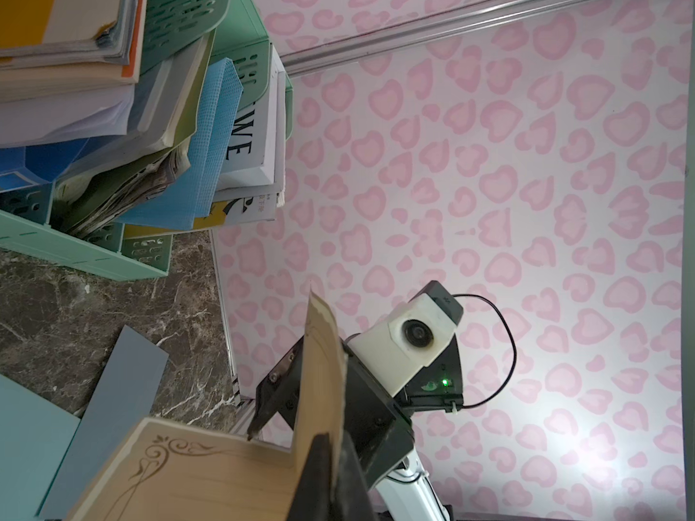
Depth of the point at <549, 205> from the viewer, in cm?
67 centimetres.
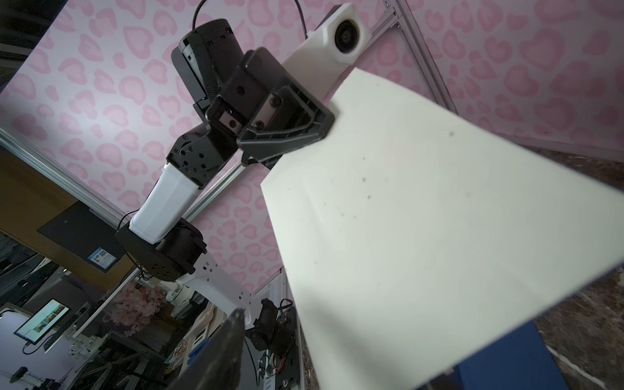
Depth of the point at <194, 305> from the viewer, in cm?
128 centimetres.
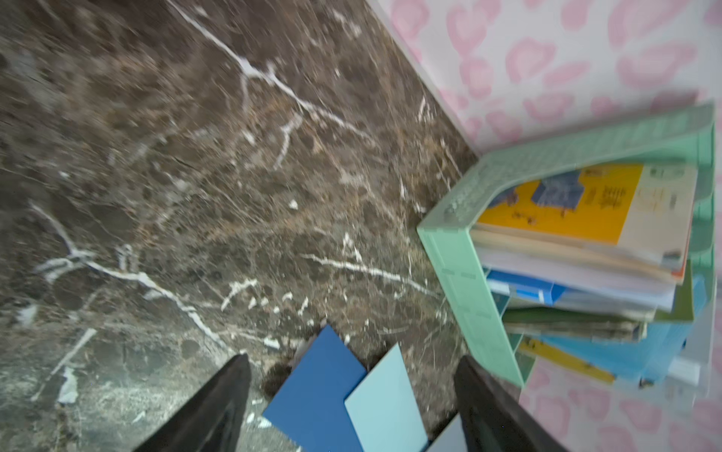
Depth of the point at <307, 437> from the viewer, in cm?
30 centimetres.
